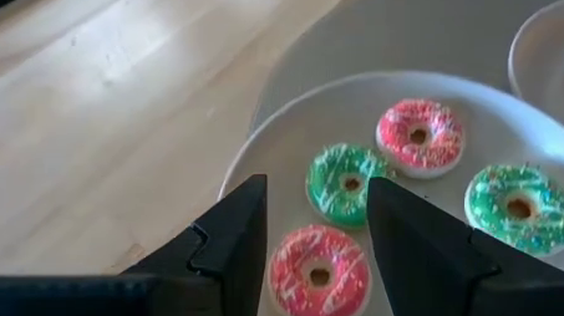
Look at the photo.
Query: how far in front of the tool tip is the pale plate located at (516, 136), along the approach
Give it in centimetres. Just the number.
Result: 12.2
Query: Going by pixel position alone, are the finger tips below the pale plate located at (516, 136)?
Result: yes
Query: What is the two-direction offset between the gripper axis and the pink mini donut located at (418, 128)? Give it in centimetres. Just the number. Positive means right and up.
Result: (+6.8, -2.8)
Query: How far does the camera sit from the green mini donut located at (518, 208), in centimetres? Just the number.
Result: 21.2
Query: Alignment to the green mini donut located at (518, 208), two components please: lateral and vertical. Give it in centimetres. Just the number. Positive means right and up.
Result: (+11.1, -5.7)
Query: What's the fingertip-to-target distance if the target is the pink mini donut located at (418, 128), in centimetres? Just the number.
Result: 15.1
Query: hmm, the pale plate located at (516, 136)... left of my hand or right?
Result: right
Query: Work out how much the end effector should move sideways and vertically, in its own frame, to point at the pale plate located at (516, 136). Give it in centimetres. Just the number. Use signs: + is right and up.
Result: (+12.2, -2.9)
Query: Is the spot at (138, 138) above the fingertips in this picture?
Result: yes
